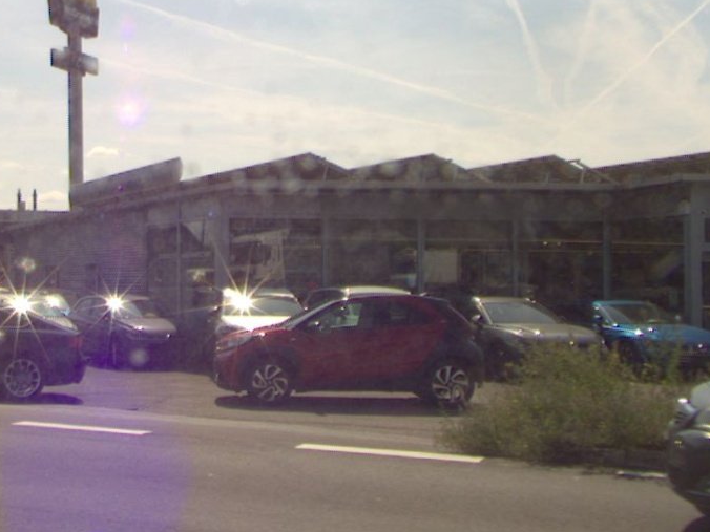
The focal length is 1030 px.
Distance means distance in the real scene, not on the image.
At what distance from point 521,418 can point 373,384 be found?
570cm

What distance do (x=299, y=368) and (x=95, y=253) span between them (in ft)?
48.8

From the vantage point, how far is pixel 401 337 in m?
14.6

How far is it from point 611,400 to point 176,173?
17759 mm

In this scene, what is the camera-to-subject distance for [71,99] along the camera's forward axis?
123ft

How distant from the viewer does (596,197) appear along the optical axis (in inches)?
1025

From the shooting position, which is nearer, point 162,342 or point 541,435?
point 541,435

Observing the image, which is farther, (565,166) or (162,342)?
(565,166)

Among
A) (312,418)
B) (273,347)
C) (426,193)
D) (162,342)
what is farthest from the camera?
(426,193)

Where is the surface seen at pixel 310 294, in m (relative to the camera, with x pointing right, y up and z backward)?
(-0.95, -0.57, -21.89)

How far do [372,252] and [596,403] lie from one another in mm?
15741

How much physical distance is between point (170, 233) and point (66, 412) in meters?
14.4

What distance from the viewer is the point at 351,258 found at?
2370 cm

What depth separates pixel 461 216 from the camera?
24.4 meters

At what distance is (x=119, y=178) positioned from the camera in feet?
89.7

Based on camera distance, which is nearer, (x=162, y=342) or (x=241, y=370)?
(x=241, y=370)

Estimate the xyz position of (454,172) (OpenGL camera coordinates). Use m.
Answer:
(2.19, 2.08, -25.13)

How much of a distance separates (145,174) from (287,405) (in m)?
13.0

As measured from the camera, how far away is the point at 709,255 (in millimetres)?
24703

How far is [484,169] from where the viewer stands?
27086 millimetres

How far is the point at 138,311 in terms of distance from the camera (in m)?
22.5

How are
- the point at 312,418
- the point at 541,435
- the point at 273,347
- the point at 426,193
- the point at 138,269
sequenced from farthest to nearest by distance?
the point at 138,269
the point at 426,193
the point at 273,347
the point at 312,418
the point at 541,435

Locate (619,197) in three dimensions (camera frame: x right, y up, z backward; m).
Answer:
(5.84, 1.52, -25.81)
